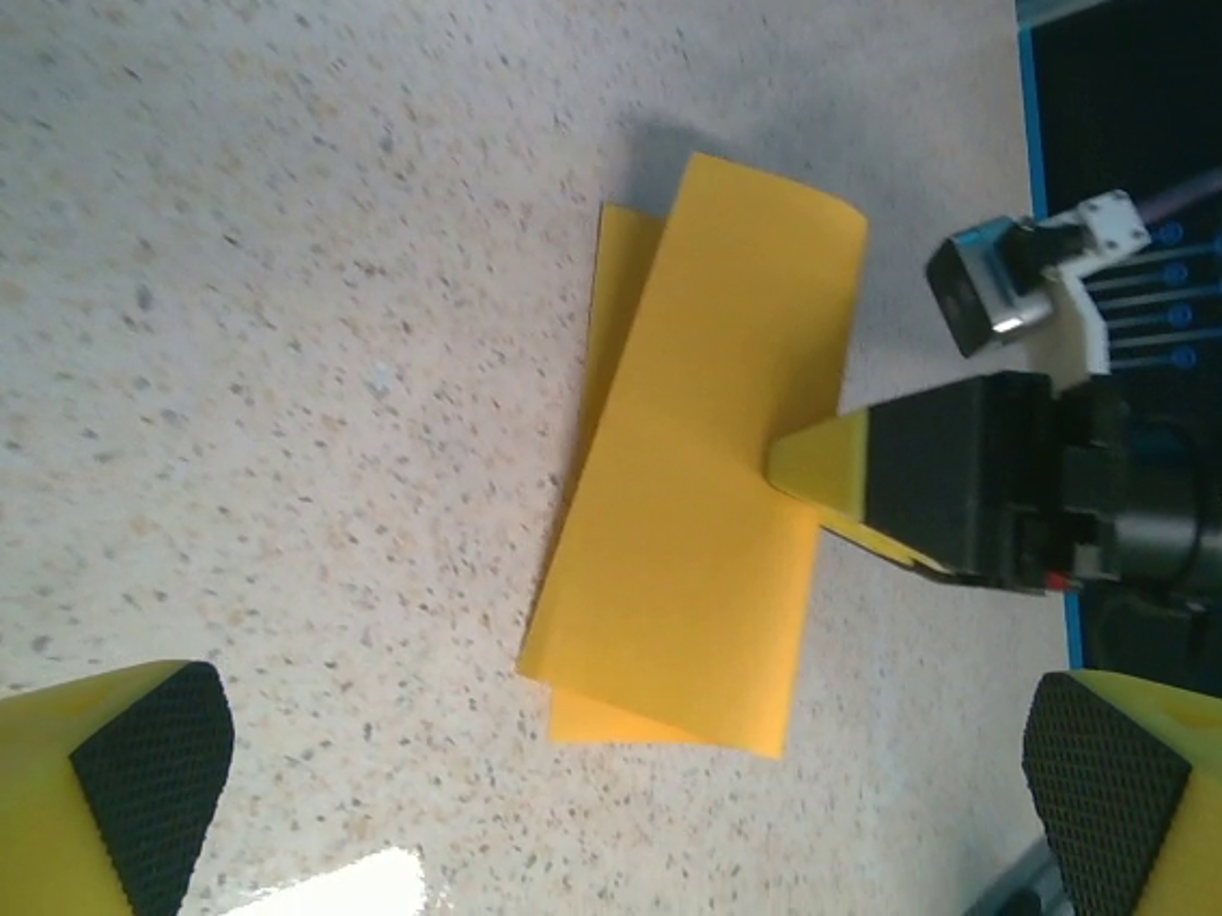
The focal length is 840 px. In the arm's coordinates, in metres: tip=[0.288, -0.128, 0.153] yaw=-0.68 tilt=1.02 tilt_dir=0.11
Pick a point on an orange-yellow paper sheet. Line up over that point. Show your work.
Orange-yellow paper sheet: pixel (669, 619)
Spot straight below the gripper: (147, 624)
Error right in the image ≈ 0.151 m
Error up in the image ≈ -0.005 m
Image right, in the arm's axes = (cos(yaw), sin(yaw)) = (cos(-0.68), sin(-0.68)) = (0.778, -0.629)
Image up, in the arm's axes = (-sin(yaw), cos(yaw)) = (0.629, 0.778)
Move = error right · image right + error up · image up = 0.151 · (0.778, -0.629) + (-0.005) · (0.629, 0.778) = (0.114, -0.099) m
Goal = tip + move = (0.288, -0.128) + (0.114, -0.099) = (0.402, -0.227) m
Length of the move = √(0.114² + (-0.099)²) = 0.151 m
Lined up before the move (within 0.02 m)? 0.151 ≥ 0.02, so no
